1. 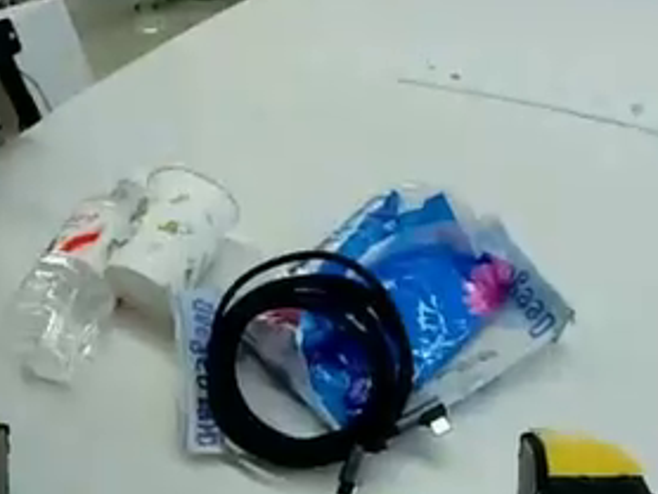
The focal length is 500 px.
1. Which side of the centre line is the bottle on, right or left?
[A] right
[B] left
B
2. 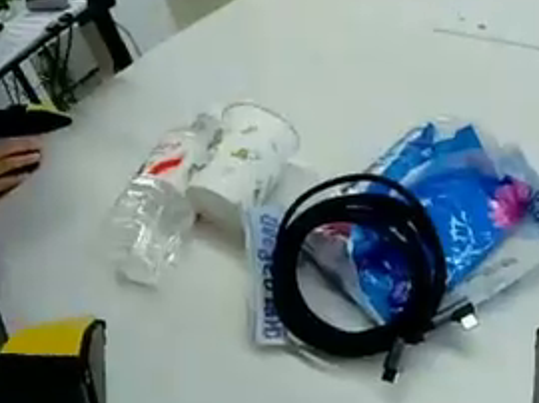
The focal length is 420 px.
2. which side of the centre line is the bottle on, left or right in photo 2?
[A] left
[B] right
A
